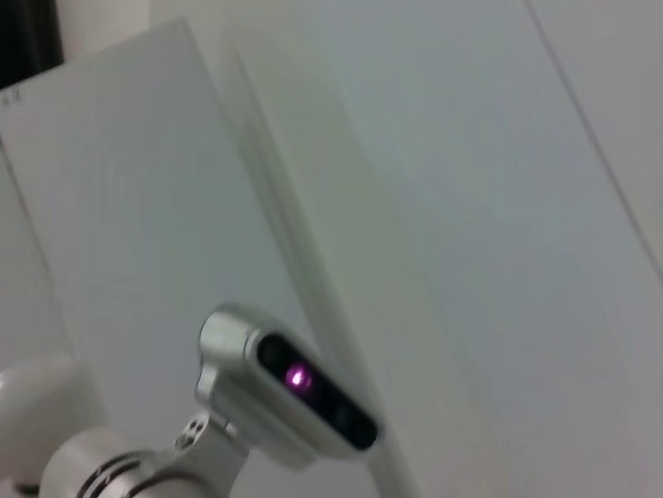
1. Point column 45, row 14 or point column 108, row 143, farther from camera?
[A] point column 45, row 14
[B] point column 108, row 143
[A]
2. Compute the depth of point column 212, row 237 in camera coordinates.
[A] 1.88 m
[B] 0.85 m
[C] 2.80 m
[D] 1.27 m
[D]
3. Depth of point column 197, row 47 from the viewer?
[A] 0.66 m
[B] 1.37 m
[B]
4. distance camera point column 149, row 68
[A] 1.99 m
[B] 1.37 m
[B]
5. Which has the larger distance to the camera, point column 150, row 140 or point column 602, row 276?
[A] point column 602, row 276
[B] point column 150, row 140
[B]
